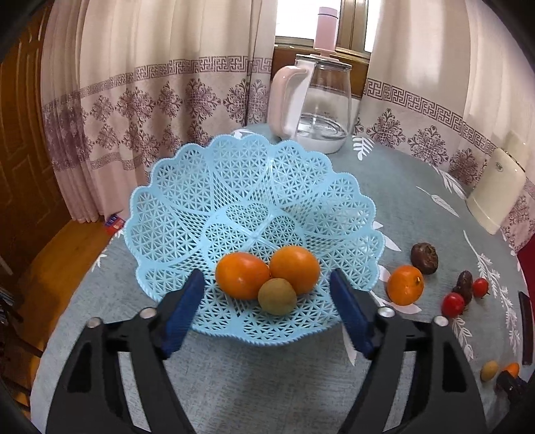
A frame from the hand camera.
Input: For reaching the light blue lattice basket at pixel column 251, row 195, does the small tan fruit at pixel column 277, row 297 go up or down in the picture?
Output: up
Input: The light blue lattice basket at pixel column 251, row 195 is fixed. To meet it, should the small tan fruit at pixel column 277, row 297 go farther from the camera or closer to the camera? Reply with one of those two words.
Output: farther
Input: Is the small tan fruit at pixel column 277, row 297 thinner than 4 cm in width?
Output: yep
